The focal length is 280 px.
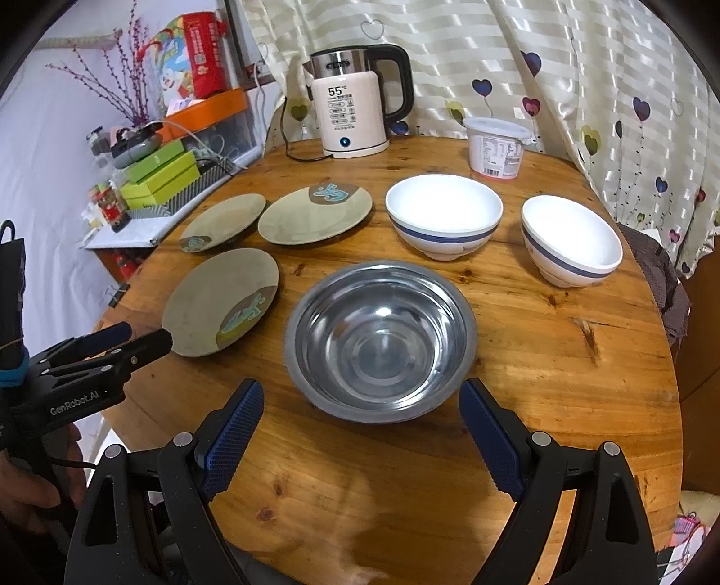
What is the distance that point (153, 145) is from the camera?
454mm

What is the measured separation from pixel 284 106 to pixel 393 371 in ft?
2.191

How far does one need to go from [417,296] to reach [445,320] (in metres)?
0.031

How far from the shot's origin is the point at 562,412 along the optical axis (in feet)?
0.504

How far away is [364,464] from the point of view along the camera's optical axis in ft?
0.526

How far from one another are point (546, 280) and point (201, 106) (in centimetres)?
80.6

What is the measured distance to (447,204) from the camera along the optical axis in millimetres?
271

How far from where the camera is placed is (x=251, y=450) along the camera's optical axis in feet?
0.568

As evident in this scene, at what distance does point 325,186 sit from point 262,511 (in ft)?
1.307

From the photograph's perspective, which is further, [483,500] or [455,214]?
[455,214]

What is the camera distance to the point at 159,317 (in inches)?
11.20

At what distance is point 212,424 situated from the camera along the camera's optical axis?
74 mm

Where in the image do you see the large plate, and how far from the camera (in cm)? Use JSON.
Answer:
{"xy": [216, 301], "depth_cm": 27.6}

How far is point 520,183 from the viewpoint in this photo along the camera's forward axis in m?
0.372

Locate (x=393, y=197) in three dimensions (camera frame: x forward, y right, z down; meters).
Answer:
(0.256, 0.033, -0.106)

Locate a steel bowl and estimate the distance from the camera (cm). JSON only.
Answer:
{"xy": [380, 338], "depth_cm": 22.1}

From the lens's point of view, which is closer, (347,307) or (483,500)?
(483,500)

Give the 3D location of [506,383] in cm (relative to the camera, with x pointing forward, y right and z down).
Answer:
(18.0, 10.9, 5.8)

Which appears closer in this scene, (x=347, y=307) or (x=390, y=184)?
(x=347, y=307)
